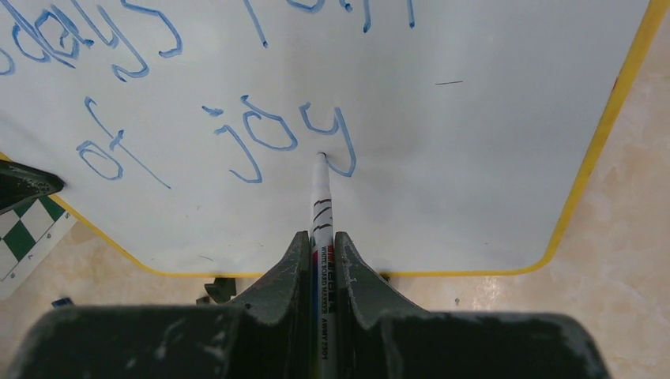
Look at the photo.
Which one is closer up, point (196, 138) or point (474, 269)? Point (196, 138).
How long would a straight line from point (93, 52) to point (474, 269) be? Roughly 268 mm.
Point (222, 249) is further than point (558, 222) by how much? Roughly 71 mm.
